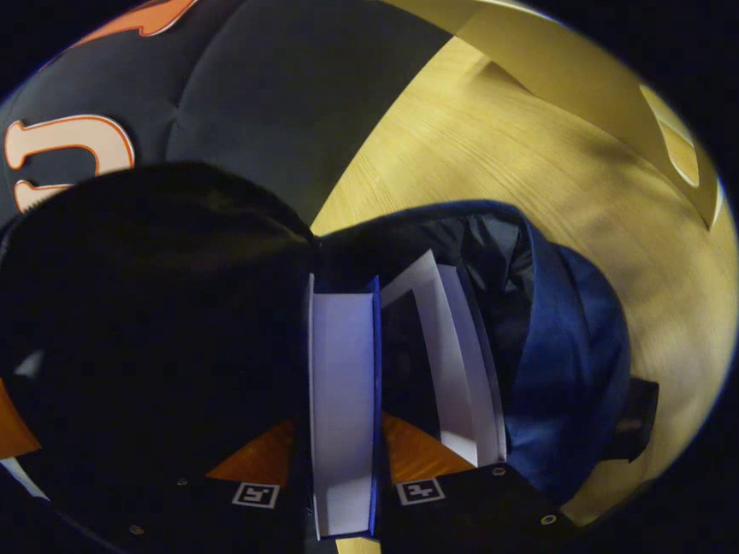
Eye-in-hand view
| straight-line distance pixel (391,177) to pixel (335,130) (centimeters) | 15.4 |
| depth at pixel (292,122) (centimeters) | 36.3 |
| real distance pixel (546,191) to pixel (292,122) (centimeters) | 37.6 |
